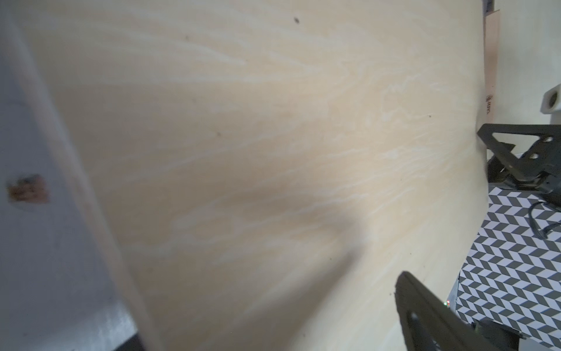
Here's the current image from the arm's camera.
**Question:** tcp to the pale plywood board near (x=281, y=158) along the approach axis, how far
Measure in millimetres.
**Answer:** Around 8 mm forward.

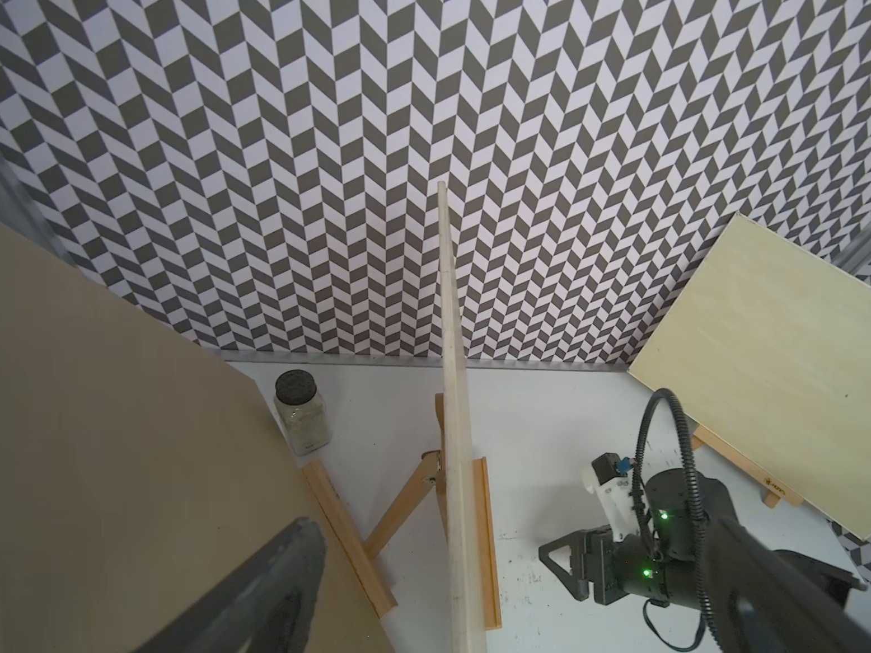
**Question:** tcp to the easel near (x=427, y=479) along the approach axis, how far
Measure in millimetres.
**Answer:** Around 217 mm forward.

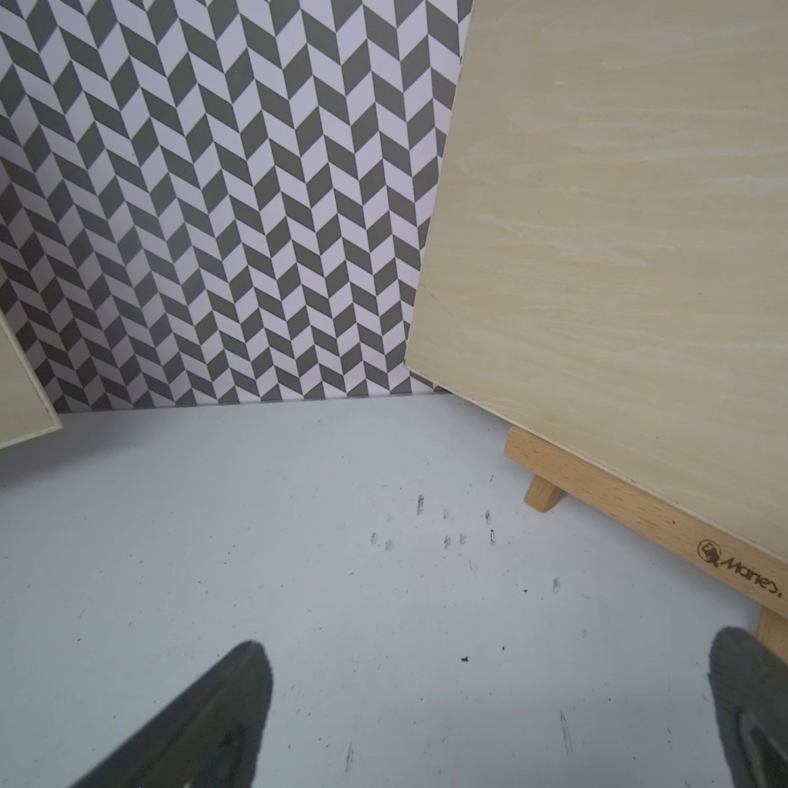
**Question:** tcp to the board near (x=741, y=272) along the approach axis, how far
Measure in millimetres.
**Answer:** Around 156 mm forward.

